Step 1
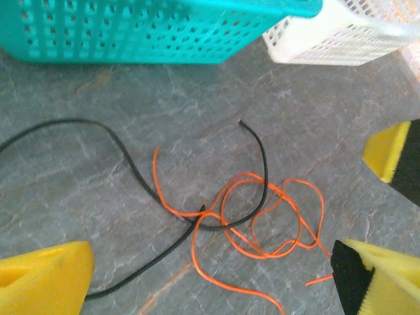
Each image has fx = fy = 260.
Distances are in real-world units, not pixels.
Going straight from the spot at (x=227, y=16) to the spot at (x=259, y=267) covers 8 in.
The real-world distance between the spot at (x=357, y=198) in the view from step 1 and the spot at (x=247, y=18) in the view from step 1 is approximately 9 in.
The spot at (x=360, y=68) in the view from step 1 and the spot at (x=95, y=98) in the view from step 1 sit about 17 in from each other.
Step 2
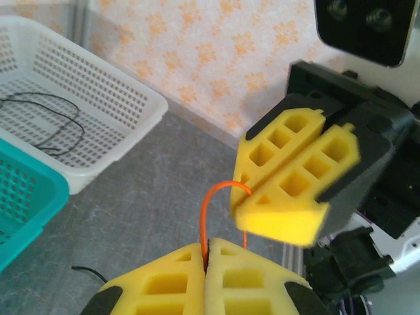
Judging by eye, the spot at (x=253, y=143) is 5 in from the camera.
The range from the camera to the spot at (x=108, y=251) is 14 in.
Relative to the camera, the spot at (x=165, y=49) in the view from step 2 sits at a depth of 26 in.
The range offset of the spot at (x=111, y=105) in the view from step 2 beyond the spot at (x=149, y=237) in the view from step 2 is 5 in.
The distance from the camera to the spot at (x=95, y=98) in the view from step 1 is 8 in.
